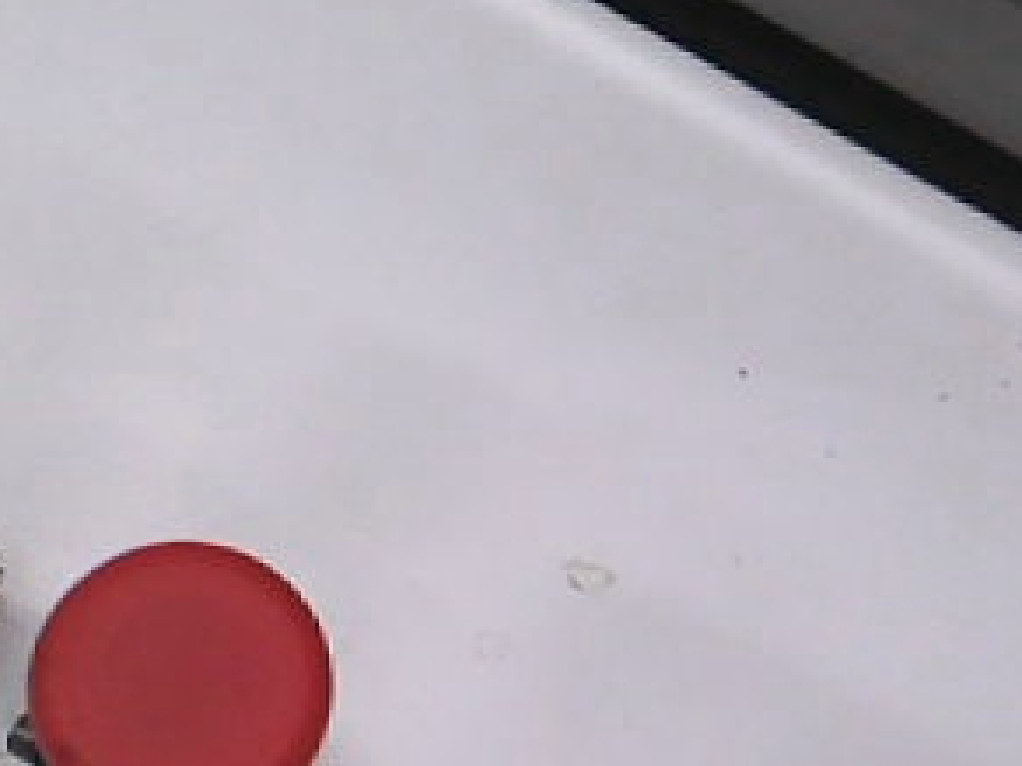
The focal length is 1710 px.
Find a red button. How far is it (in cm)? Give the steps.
Pixel: (176, 687)
Edge pixels: (29, 689), (330, 689)
Span in the image = 330 - 29 = 301 px
Real span: about 3.8 cm
Depth = focal length * real span / span in the image = 1710 * 3.8 / 301 = 21.6 cm
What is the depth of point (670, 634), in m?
0.316
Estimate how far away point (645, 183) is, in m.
0.350
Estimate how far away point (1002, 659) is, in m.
0.331
